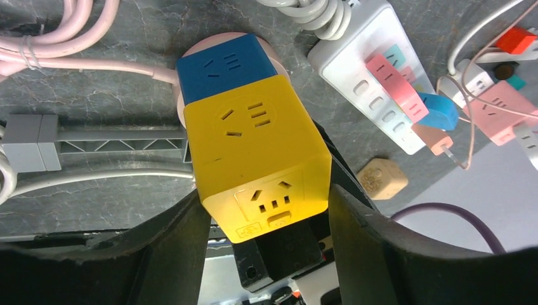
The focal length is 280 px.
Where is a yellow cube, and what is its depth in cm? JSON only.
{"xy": [260, 152], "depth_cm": 11.8}
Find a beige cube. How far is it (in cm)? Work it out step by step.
Position in the image: (382, 178)
Edge pixels: (368, 162), (395, 194)
Size in pixels = sqrt((395 - 368)**2 + (194 - 162)**2) = 42 px
Actual size ~ 7.4 cm
Distance from the camera = focal length * actual size / size in pixels = 280 * 7.4 / 42 = 49.3 cm
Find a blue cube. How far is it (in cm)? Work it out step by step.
Position in the image: (230, 65)
Edge pixels: (180, 82), (264, 53)
Size in pixels = sqrt((264 - 180)**2 + (82 - 53)**2) = 89 px
Actual size ~ 5.5 cm
Distance from the camera = focal length * actual size / size in pixels = 280 * 5.5 / 89 = 17.3 cm
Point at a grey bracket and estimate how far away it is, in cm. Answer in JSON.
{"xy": [34, 143], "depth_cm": 19.4}
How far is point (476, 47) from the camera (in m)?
0.353
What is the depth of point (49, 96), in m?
0.204
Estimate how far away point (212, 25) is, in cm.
20.9
